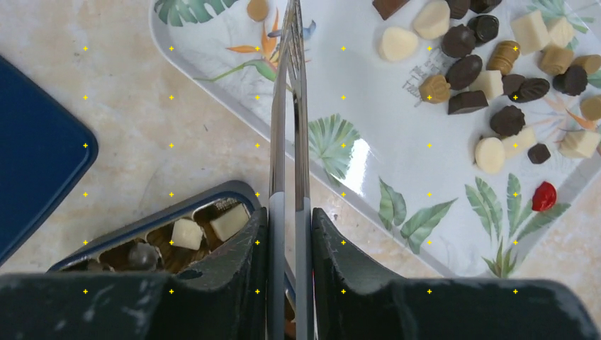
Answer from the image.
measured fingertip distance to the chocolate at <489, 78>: 0.249 m.
